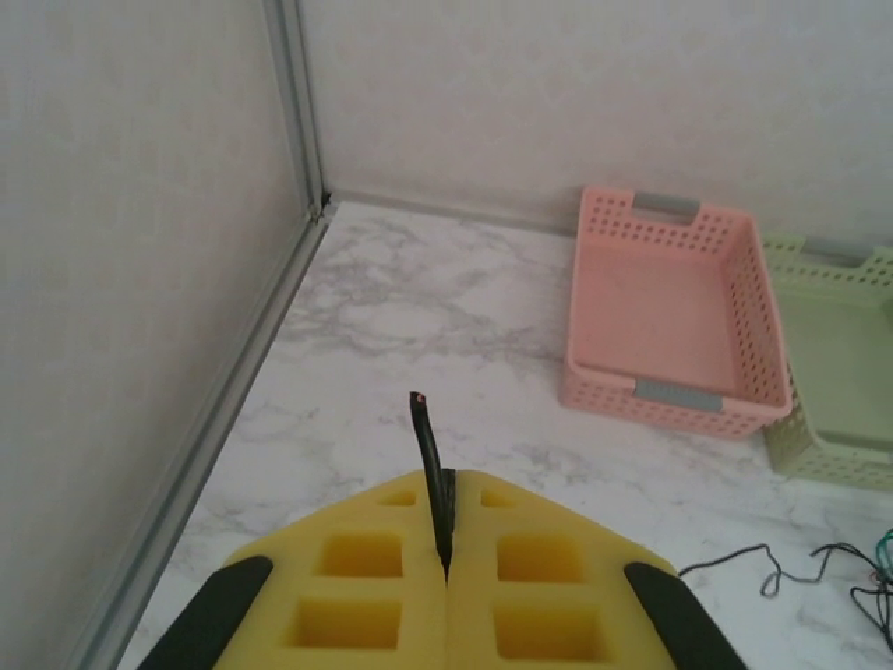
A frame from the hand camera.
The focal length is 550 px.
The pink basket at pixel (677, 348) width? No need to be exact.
approx. 22 cm
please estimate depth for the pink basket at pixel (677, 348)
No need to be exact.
approx. 63 cm
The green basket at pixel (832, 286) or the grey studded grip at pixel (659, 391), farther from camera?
the green basket
